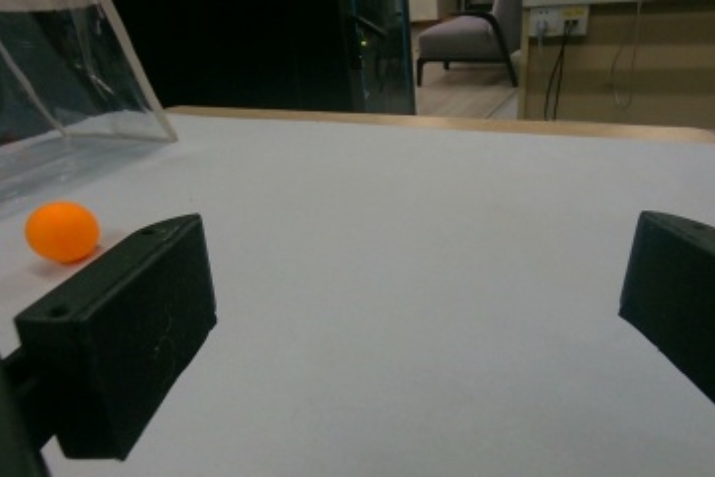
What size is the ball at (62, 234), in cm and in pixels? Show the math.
True size ≈ 4.2 cm
Edge pixels: (62, 201), (62, 265)
Apparent size = 265 - 201 = 64 px
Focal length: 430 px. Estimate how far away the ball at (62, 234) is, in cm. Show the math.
Depth = focal length × true size / apparent size = 430 × 4.2 / 64 = 28.2 cm
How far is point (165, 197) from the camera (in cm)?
36.8
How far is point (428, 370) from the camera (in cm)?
18.1
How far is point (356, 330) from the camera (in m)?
0.21
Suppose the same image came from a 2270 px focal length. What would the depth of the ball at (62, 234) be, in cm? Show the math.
Depth = focal length × true size / apparent size = 2270 × 4.2 / 64 = 149.0 cm
